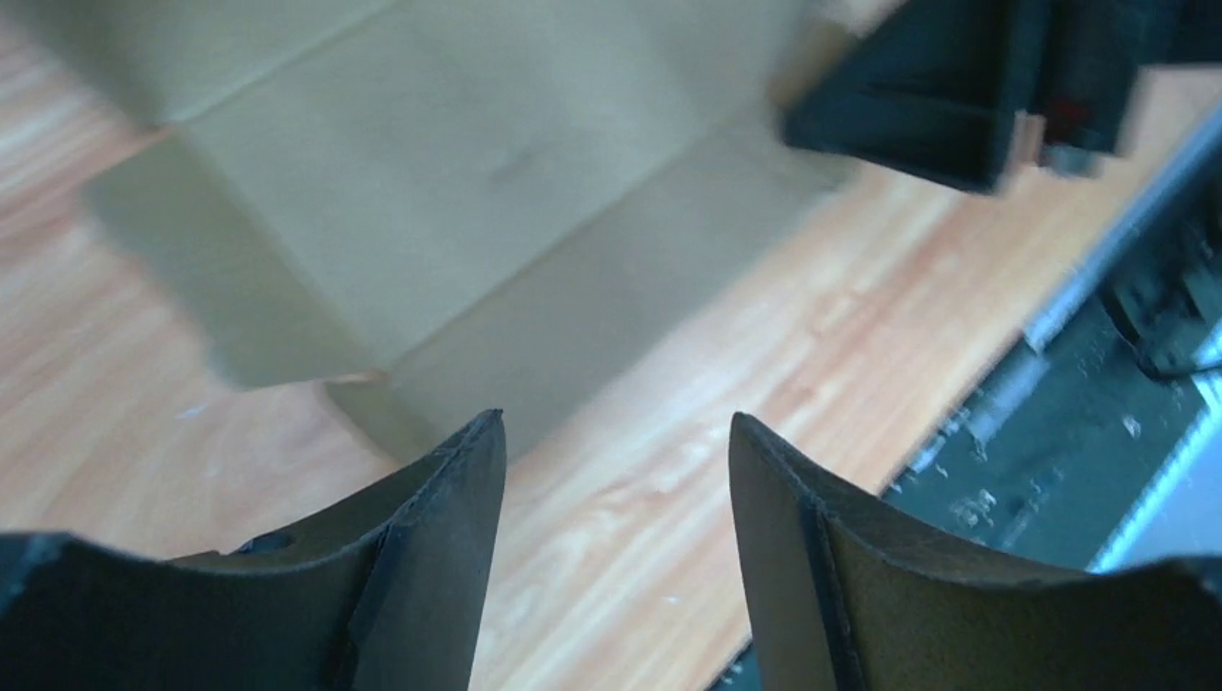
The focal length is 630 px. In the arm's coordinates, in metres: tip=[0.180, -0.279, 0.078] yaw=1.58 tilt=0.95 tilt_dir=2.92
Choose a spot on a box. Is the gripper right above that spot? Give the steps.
Box: pixel (460, 186)
Spot straight below the gripper: (552, 404)
Offset right in the picture ≈ -0.033 m
Offset up in the picture ≈ 0.072 m
Picture right, in the arm's axes = (cos(yaw), sin(yaw)) = (cos(1.58), sin(1.58)) = (-0.009, 1.000)
Picture up, in the arm's axes = (-sin(yaw), cos(yaw)) = (-1.000, -0.009)
Move = offset right * picture right + offset up * picture up = -0.033 * (-0.009, 1.000) + 0.072 * (-1.000, -0.009) = (-0.072, -0.034) m
Target = tip + move = (0.180, -0.279) + (-0.072, -0.034) = (0.108, -0.313) m
Distance to move = sqrt((-0.072)^2 + (-0.034)^2) = 0.080 m
Lined up (within 0.02 m)? 0.080 >= 0.02, so no
